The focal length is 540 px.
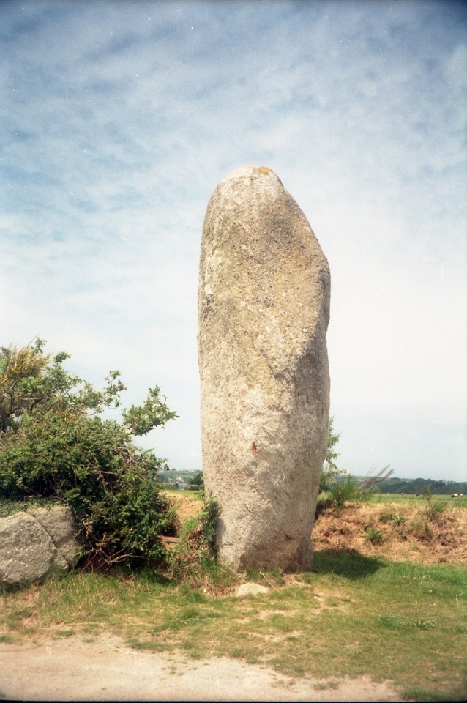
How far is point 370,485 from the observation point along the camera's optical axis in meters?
16.5

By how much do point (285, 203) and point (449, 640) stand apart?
7.77m

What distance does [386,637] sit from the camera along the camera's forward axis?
6746 millimetres

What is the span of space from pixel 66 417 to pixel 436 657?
813cm

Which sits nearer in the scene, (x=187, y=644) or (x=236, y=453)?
(x=187, y=644)

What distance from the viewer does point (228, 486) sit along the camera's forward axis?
375 inches

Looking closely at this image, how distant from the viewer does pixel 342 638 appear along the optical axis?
6715 mm

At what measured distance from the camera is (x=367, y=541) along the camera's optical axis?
43.9 ft

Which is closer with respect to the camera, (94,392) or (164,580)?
(164,580)

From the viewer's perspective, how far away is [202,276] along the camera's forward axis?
11.0 metres

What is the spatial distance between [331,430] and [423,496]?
5704 mm

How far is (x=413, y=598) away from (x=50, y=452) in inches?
262

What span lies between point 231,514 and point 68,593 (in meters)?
2.87

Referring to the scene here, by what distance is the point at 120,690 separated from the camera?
5.07m

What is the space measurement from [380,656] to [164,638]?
258 cm

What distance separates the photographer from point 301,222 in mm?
10805

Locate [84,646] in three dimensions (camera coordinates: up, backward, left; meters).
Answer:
(-3.48, -6.41, 1.76)

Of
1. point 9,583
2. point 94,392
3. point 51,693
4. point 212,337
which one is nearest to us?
point 51,693

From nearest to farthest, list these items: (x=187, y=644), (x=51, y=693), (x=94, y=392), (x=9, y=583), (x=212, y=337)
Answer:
1. (x=51, y=693)
2. (x=187, y=644)
3. (x=9, y=583)
4. (x=212, y=337)
5. (x=94, y=392)

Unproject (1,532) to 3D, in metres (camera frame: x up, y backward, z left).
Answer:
(-2.71, -8.16, 3.48)

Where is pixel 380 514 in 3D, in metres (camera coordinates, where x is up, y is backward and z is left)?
(-4.24, -14.12, -3.84)

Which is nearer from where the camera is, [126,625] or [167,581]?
[126,625]

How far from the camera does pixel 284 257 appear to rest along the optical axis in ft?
33.9
